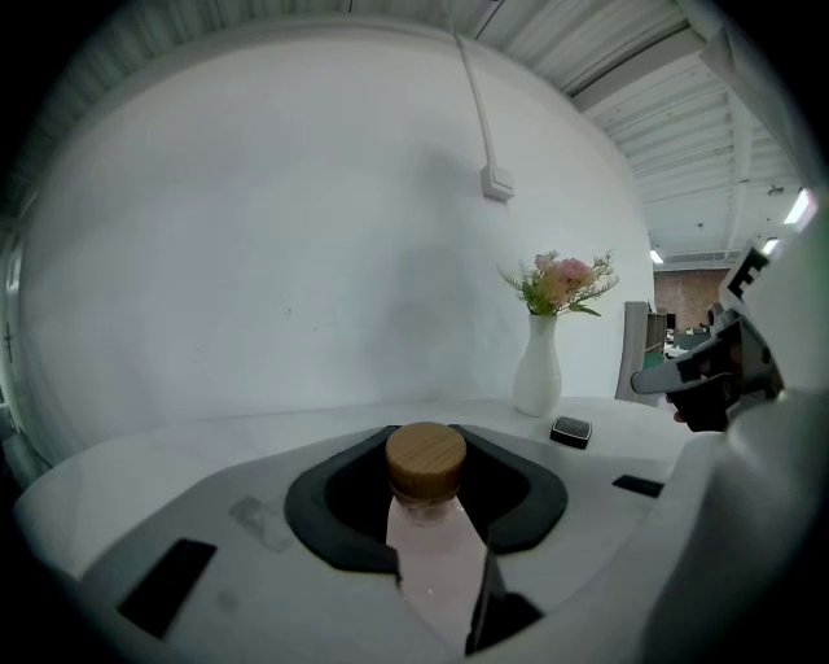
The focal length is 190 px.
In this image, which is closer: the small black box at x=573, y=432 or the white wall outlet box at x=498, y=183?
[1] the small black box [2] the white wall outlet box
1

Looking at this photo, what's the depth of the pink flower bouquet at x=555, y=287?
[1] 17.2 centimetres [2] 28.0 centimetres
2

